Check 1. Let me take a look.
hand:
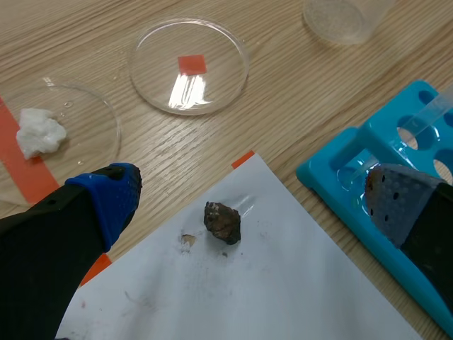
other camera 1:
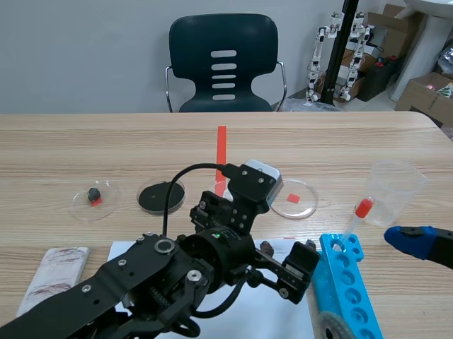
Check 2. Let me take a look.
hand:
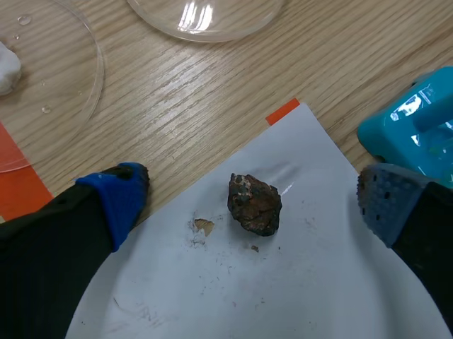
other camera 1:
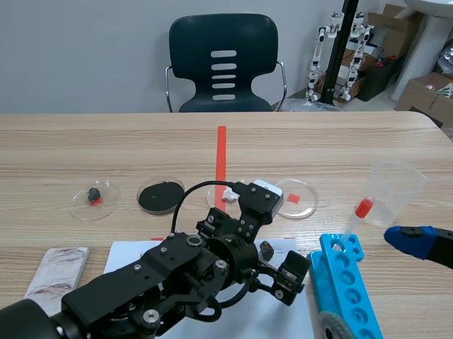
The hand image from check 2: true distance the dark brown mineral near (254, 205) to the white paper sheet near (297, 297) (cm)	4.7
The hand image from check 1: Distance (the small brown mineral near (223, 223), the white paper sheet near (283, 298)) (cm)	5.8
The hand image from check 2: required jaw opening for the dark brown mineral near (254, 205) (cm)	2.1
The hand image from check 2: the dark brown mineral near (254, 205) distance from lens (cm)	10.4
